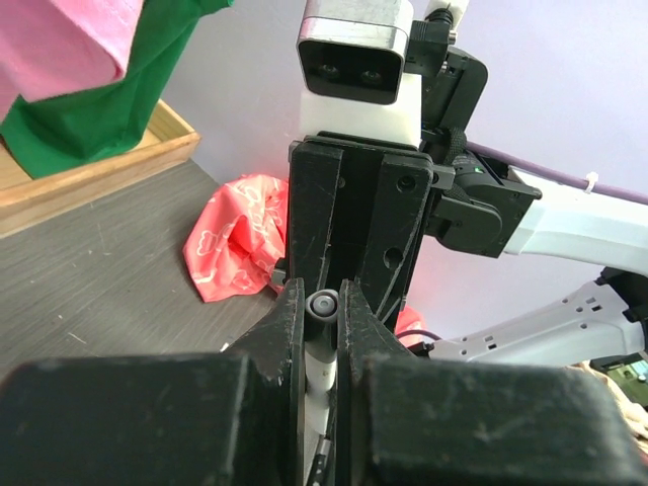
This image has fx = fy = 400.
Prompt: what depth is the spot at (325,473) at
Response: The camera is 43.6 cm from the spot at (325,473).

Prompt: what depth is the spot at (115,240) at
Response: The camera is 45.2 cm from the spot at (115,240).

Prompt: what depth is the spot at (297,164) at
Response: The camera is 17.5 cm from the spot at (297,164).

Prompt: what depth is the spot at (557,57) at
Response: The camera is 53.1 cm from the spot at (557,57).

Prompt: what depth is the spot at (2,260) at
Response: The camera is 34.9 cm from the spot at (2,260).

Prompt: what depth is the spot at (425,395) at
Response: The camera is 3.7 cm from the spot at (425,395).

